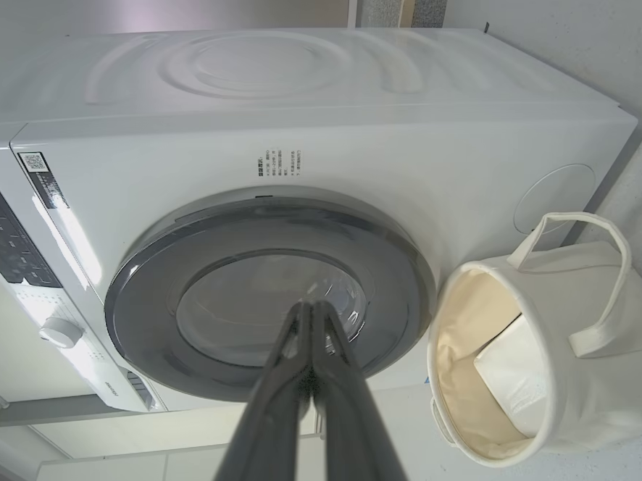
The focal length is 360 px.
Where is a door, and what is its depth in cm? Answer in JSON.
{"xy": [141, 319], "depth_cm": 49.3}
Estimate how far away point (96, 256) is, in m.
0.444
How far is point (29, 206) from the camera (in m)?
0.388
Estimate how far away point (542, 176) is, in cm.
44.7
